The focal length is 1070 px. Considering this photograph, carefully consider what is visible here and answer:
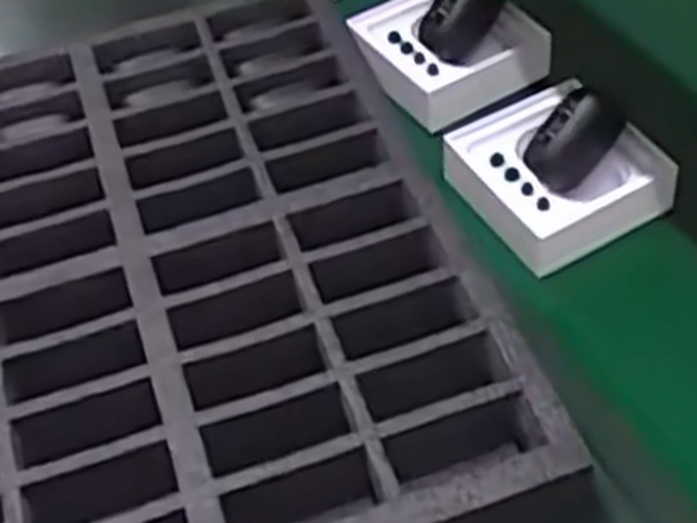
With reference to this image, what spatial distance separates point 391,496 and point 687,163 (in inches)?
15.33

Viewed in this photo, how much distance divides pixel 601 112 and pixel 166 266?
0.350 meters

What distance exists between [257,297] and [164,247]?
0.289ft

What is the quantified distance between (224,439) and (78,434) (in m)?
0.092

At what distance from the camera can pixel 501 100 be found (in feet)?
3.090

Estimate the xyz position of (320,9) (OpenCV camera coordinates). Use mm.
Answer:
(-24, -223, 938)

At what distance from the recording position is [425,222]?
2.494ft

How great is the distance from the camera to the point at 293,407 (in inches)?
26.24

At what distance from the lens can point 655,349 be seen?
2.823 feet

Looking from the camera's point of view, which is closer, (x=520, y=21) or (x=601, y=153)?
(x=601, y=153)

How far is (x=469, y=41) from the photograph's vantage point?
972 mm

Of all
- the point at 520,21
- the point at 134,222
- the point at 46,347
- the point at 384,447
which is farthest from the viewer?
the point at 520,21

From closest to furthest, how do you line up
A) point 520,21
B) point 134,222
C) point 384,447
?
point 384,447, point 134,222, point 520,21

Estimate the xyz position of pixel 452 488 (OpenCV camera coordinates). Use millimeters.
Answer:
(59, 127, 607)

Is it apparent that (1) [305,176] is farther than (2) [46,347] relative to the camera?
Yes

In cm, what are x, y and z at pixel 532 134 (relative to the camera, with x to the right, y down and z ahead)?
(15.5, -10.7, 89.3)

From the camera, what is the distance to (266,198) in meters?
0.794

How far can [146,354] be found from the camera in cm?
70.4

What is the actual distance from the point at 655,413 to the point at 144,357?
422 mm

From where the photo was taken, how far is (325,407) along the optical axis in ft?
2.175

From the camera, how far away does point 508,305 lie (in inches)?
27.86

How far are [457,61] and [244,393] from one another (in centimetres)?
41.2
